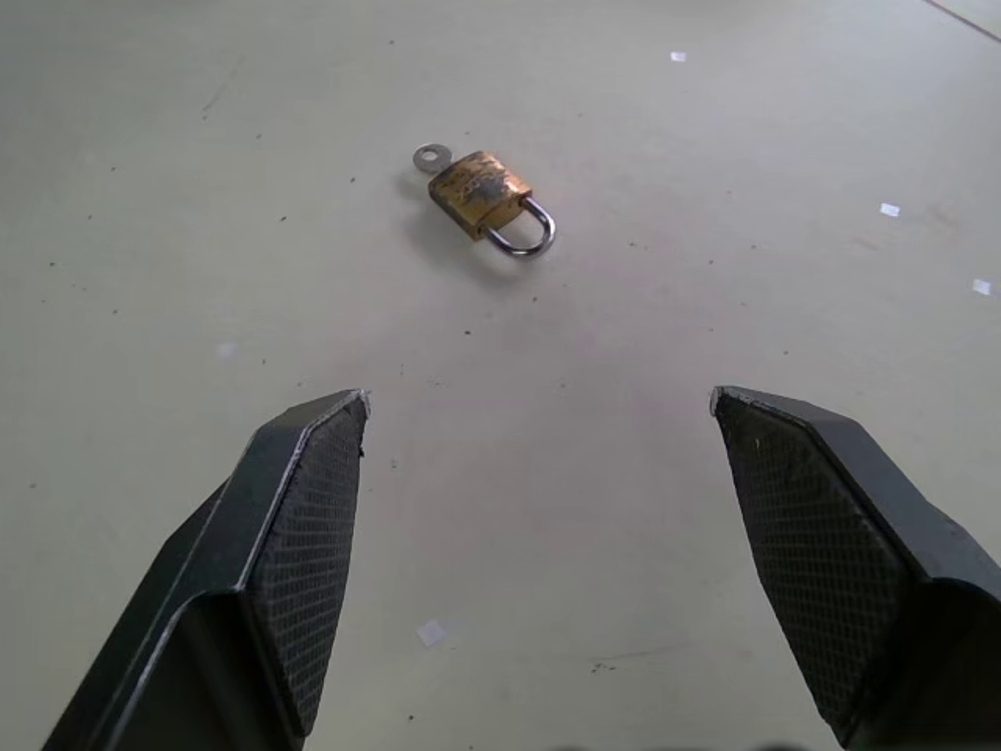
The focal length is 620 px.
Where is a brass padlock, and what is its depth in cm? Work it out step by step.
Position in the image: (484, 190)
Opposite edges: (457, 224), (510, 171)
Size in the image = sqrt((510 - 457)^2 + (224 - 171)^2) = 75 px
Physical size ≈ 2.1 cm
Distance = focal length * physical size / size in the image = 620 * 2.1 / 75 = 17.4 cm
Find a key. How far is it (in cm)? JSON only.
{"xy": [427, 158], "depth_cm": 19.2}
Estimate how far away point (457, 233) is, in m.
0.178
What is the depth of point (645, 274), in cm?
17.0
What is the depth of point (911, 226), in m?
0.178
